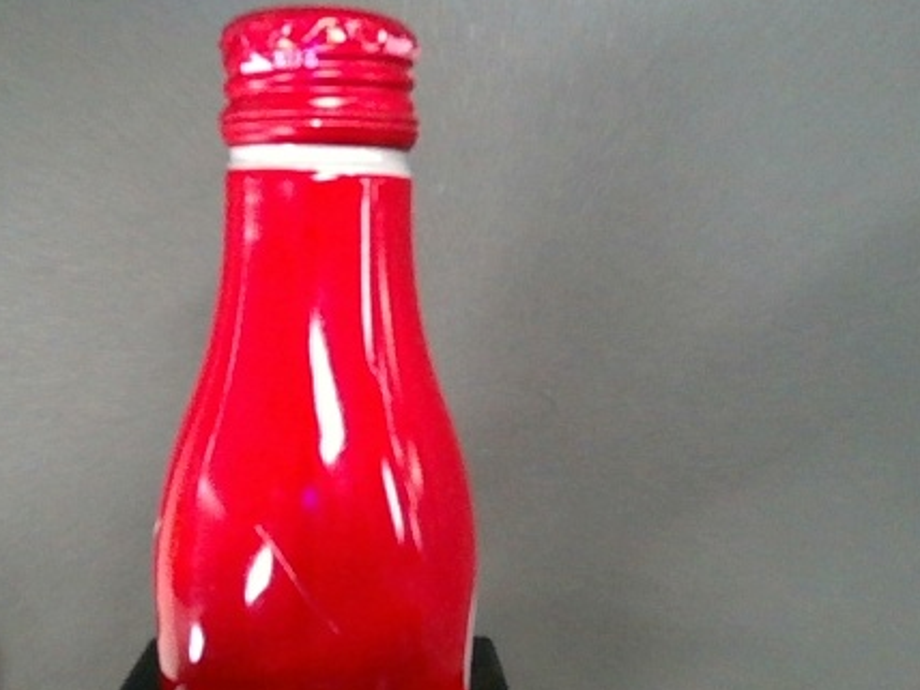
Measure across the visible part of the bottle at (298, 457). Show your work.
Real span ≈ 4.0 cm
Opposite edges: (173, 457), (461, 457)
Span in pixels = 461 - 173 = 288 px
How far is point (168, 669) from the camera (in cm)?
11.9
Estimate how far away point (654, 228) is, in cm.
22.4
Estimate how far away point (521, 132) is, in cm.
22.0
